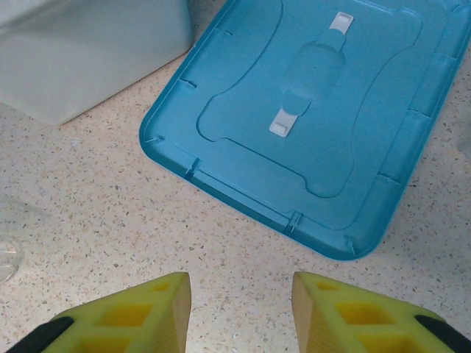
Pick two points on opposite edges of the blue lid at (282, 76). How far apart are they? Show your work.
True span ~ 25.1 cm
Edge pixels: (200, 39), (425, 142)
Span in the image = sqrt((425 - 200)**2 + (142 - 39)**2) = 247 px
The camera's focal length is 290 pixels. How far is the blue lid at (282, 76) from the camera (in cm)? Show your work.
Depth = focal length * true span / span in the image = 290 * 25.1 / 247 = 29.5 cm
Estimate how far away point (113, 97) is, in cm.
31.4
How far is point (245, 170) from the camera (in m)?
0.273
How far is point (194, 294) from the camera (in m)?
0.249
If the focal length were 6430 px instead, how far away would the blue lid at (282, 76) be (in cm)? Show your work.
Depth = focal length * true span / span in the image = 6430 * 25.1 / 247 = 653.4 cm
